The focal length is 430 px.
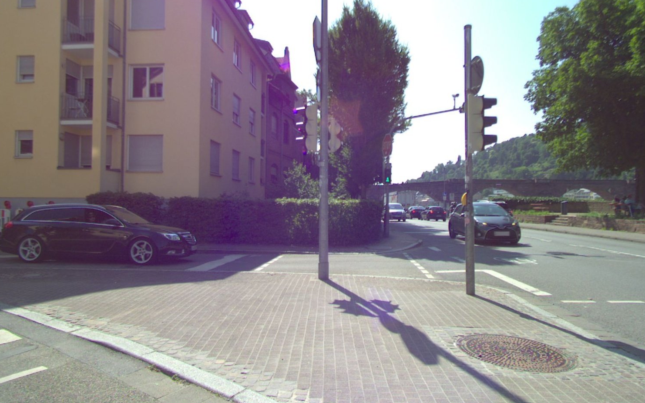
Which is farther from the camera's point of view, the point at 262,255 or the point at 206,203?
the point at 206,203

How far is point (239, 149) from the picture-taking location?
885 inches

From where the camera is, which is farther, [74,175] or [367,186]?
[367,186]

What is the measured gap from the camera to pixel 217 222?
1520 centimetres

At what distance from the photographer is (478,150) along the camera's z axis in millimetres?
6759

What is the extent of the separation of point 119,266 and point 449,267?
7.70 m

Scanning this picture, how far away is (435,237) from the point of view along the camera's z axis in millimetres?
19159

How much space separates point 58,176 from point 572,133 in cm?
3021

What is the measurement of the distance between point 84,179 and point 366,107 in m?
11.8

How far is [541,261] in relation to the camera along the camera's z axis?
1136 cm

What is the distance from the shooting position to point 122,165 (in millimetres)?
16978

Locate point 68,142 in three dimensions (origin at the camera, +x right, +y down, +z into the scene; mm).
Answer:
(-9895, -2248, 16591)

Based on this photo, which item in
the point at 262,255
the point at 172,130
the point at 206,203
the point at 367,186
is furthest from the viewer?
the point at 367,186

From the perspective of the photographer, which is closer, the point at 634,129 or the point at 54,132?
the point at 54,132

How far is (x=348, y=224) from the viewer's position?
15133mm

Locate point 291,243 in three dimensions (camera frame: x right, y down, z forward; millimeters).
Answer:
(-1095, 1414, 15216)

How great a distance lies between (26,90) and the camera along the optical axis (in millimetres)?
15966

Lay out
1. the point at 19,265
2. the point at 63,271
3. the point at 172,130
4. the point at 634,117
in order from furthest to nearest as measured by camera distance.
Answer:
the point at 634,117 > the point at 172,130 > the point at 19,265 > the point at 63,271

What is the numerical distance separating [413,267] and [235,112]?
14585mm

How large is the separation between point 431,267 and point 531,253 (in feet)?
15.8

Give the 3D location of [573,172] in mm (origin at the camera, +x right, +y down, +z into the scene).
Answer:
(18872, -2155, 33251)

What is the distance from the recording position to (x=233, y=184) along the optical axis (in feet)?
70.5

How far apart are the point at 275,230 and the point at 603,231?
18731mm
